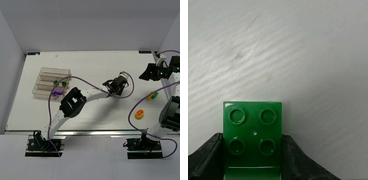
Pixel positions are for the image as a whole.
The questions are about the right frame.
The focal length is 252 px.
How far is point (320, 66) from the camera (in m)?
0.153
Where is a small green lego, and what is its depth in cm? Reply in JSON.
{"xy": [252, 124], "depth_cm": 13.8}
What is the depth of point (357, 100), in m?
0.154
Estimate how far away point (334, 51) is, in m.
0.152
